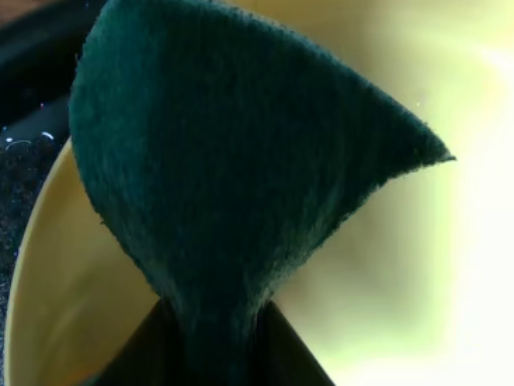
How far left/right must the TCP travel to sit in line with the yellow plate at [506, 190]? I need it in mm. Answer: Right: 85mm.
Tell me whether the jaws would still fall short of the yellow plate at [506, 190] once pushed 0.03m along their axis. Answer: Yes.
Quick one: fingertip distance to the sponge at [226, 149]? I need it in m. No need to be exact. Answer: Approximately 0.04m.
